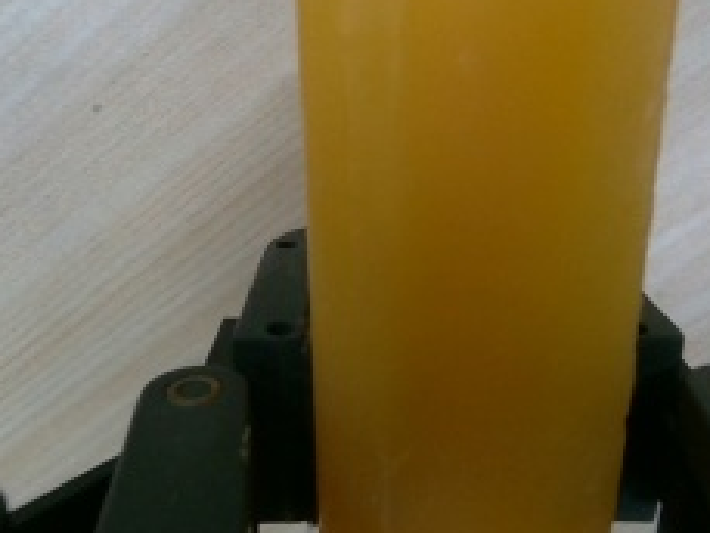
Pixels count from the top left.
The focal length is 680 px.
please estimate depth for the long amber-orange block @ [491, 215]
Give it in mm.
58
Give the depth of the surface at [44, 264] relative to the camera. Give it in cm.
15.6
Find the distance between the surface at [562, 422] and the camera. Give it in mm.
67
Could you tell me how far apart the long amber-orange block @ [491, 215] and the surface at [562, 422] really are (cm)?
2.3
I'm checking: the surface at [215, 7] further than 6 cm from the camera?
yes
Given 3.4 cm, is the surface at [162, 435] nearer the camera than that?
no
